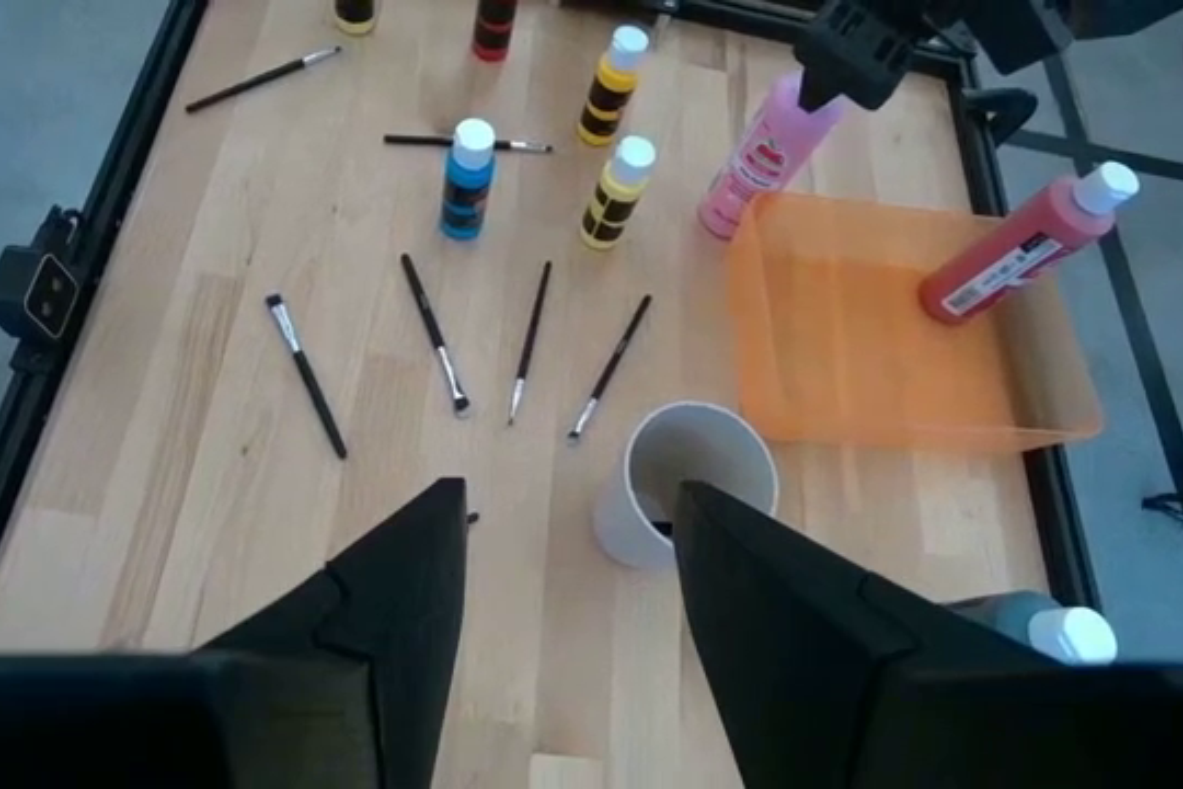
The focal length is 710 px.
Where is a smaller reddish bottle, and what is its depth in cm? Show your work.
Location: (1063, 218)
Edge pixels: (1010, 213), (1047, 268)
Size in pixels = sqrt((1047 - 1010)**2 + (268 - 213)**2) = 66 px
Actual size ~ 4.7 cm
Distance = focal length * actual size / size in pixels = 710 * 4.7 / 66 = 50.6 cm
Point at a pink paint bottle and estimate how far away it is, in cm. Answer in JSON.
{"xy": [785, 132], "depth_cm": 49.4}
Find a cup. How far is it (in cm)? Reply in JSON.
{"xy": [693, 441], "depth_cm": 42.2}
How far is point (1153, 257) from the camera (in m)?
1.918
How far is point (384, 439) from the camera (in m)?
0.485
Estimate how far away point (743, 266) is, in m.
0.543
